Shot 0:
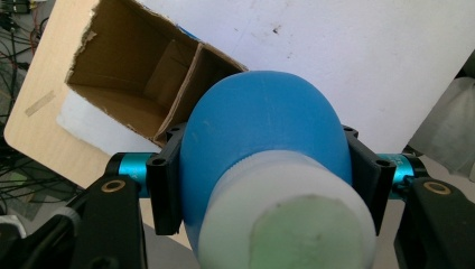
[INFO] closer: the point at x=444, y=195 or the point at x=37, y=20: the point at x=444, y=195
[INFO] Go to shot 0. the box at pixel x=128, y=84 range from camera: 33 cm
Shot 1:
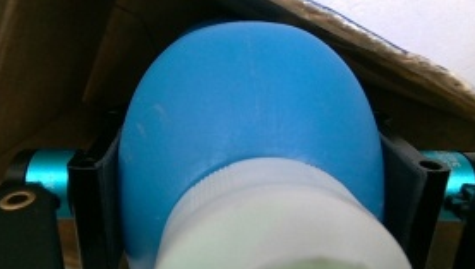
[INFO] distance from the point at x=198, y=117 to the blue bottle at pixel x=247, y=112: 1 cm
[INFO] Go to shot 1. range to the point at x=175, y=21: 24 cm
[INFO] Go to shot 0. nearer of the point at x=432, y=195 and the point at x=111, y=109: the point at x=432, y=195
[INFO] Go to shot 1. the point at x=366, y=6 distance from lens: 25 cm
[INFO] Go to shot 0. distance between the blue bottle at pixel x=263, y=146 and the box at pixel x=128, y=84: 30 cm
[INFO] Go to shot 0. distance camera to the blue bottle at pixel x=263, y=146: 8 cm
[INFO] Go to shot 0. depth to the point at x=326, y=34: 35 cm
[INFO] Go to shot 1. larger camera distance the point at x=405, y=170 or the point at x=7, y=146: the point at x=7, y=146
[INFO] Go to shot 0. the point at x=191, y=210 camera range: 9 cm
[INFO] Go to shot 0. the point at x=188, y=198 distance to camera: 9 cm
